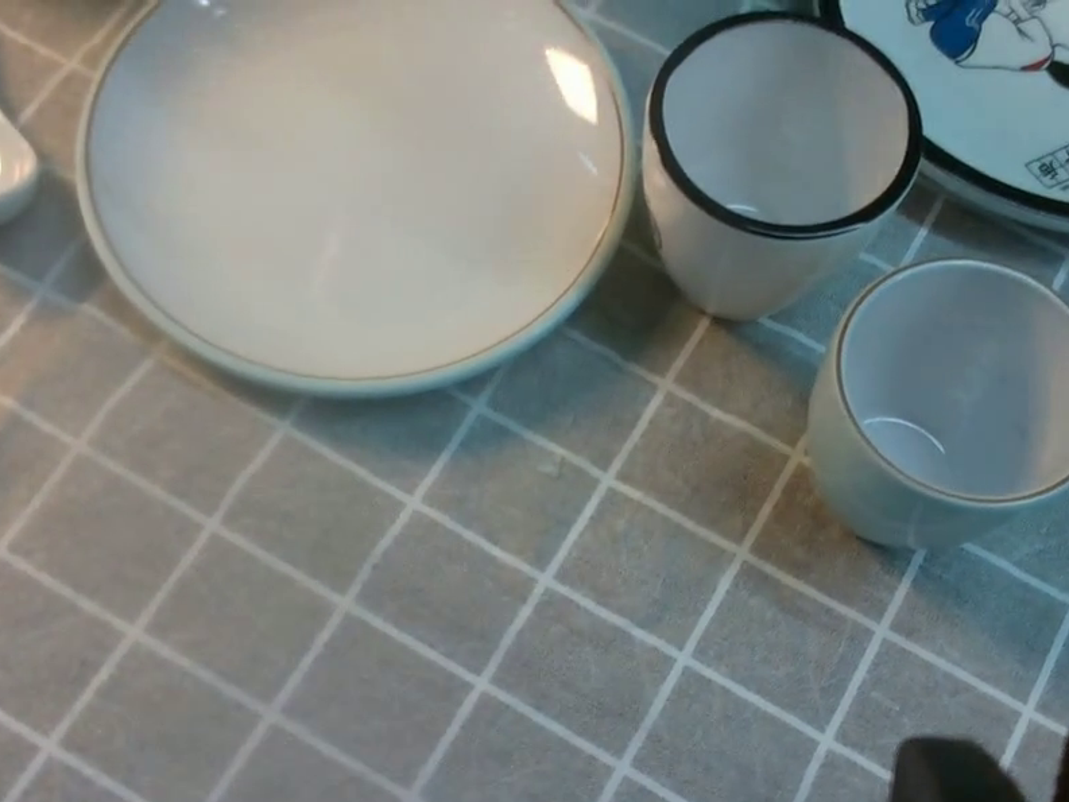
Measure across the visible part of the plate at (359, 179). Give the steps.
Actual size ≈ 17.5 cm
Edge pixels: (80, 198), (630, 198)
Size in pixels = 630 − 80 = 550 px
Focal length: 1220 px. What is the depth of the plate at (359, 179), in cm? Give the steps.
Distance from the camera = focal length × actual size / size in pixels = 1220 × 17.5 / 550 = 38.8 cm
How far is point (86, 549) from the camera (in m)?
0.372
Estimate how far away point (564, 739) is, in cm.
36.0
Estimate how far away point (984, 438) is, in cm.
38.2
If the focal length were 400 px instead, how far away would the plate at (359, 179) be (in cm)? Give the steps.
Distance from the camera = focal length × actual size / size in pixels = 400 × 17.5 / 550 = 12.7 cm
